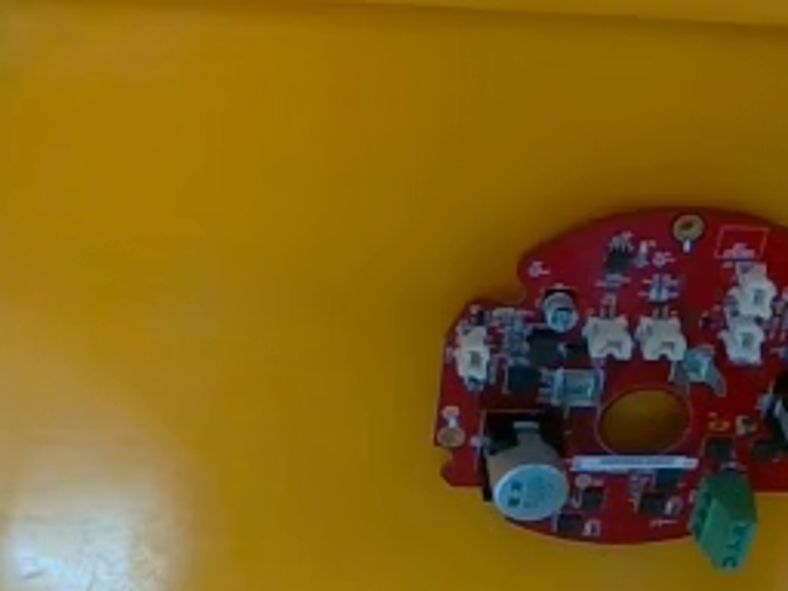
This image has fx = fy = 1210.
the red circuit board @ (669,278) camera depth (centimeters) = 24.7
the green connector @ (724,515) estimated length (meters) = 0.021
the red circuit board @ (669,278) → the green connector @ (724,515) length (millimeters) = 61
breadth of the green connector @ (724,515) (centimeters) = 1.3
